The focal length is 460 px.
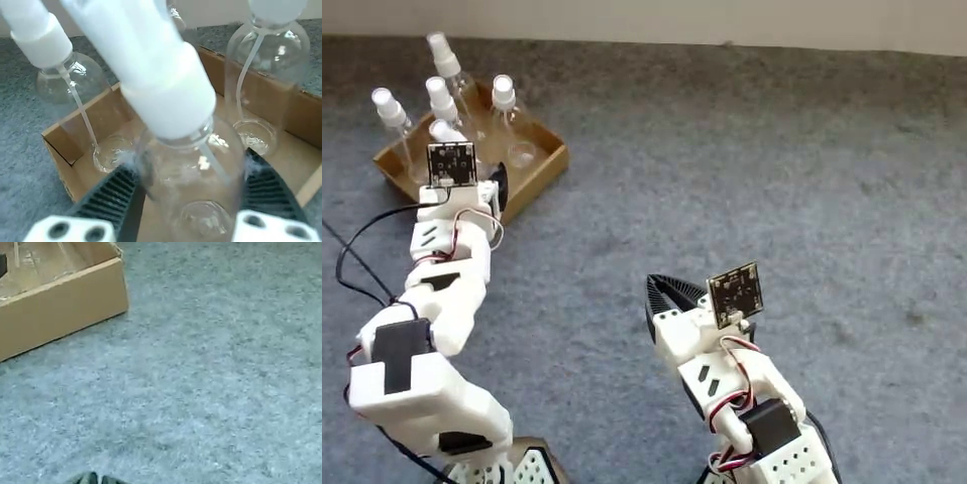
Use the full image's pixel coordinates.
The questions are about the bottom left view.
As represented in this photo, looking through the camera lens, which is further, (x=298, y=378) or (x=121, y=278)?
(x=121, y=278)

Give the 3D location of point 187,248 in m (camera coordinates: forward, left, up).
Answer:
(0.378, -0.021, 0.091)

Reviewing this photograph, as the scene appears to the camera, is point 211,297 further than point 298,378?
Yes

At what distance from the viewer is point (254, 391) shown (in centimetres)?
25.8

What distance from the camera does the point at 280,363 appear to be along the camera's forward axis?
0.894 ft

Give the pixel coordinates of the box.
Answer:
(28,316)

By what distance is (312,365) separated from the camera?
10.58 inches

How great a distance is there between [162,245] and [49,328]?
0.136 meters

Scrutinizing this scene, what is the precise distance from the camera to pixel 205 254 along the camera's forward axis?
36.7 centimetres

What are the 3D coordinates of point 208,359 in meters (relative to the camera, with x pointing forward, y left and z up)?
(0.280, -0.029, 0.002)

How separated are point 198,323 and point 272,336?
0.157 feet

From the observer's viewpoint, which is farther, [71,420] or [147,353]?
[147,353]

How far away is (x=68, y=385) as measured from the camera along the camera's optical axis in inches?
10.82

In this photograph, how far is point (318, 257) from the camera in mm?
348

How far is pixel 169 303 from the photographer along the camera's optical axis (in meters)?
0.326

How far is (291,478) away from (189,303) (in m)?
0.149

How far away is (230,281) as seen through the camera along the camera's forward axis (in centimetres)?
33.8

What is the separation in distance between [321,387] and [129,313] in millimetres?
136
